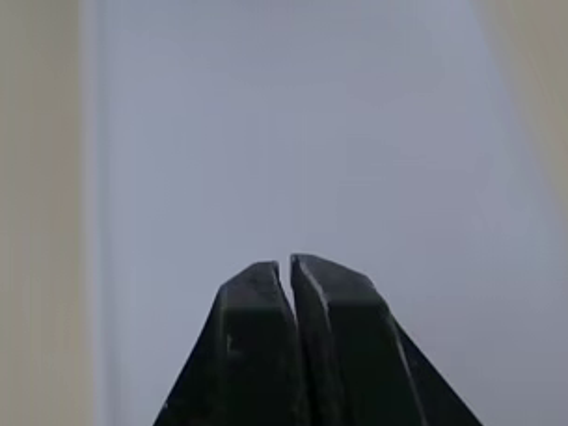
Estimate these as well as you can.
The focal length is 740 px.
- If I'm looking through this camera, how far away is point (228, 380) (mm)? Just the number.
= 68
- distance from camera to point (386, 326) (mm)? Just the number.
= 74
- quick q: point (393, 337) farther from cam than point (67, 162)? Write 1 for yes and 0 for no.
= 0
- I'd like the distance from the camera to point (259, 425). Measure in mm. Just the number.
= 64
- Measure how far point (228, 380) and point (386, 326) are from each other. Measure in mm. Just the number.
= 17
